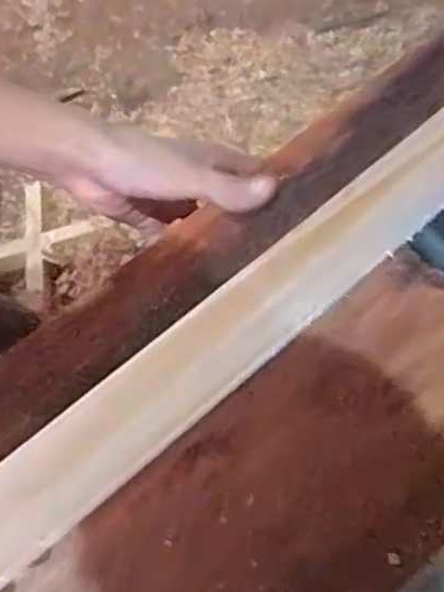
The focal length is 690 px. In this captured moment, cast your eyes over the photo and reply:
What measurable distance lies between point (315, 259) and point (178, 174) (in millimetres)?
135

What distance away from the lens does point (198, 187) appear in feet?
1.402

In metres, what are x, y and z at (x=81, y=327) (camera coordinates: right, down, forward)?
(-0.085, 0.019, 0.415)

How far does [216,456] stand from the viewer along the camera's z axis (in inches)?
22.29

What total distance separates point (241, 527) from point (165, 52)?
142.3 centimetres

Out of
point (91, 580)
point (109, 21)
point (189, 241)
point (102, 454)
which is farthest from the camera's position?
point (109, 21)

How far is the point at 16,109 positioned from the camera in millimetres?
410

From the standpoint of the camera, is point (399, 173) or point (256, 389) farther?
point (256, 389)

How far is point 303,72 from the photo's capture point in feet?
5.408

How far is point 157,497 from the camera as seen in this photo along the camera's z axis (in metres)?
0.560

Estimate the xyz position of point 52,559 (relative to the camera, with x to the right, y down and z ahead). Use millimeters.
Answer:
(-131, 201, 543)

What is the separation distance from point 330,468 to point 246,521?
0.079m

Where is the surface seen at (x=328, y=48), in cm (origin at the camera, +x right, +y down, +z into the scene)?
(27.1, -63.0, 171.6)

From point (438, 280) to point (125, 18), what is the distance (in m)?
1.441

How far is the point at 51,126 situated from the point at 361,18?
163.7cm

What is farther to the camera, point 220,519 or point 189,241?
point 220,519

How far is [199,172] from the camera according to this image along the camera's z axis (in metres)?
0.428

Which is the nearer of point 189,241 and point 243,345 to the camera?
point 189,241

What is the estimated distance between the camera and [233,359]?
52.8 cm

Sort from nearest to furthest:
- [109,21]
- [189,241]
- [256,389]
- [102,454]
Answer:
[189,241] → [102,454] → [256,389] → [109,21]

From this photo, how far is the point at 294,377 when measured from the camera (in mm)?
597

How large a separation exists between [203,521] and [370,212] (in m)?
0.270

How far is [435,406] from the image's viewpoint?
582 mm
